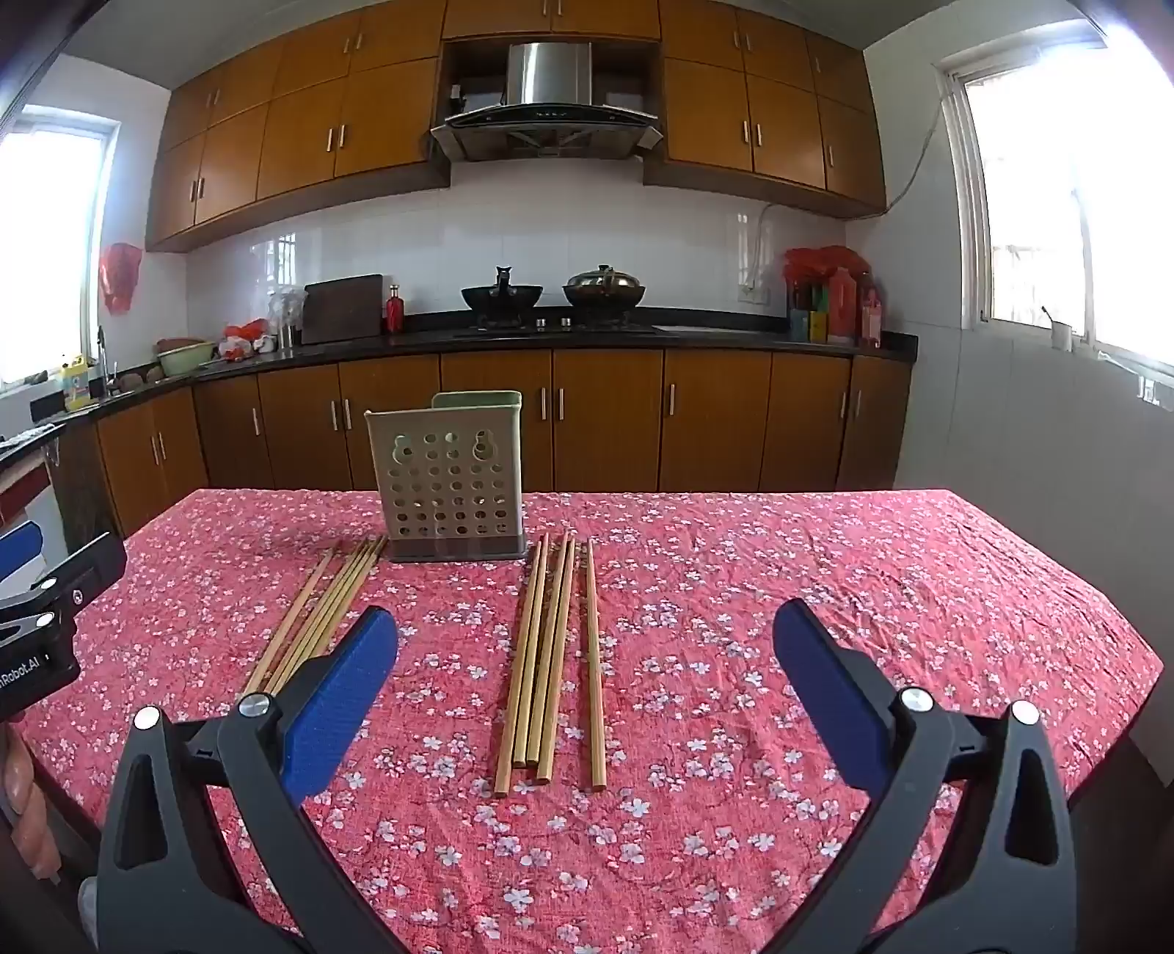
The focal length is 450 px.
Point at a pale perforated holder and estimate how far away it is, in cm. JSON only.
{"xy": [450, 459], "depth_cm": 37.0}
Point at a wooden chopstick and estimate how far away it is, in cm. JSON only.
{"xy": [527, 607], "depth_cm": 33.5}
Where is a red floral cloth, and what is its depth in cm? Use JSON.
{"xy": [723, 813], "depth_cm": 17.3}
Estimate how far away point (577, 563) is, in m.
0.41
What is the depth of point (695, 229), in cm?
188.0
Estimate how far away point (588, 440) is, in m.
1.59
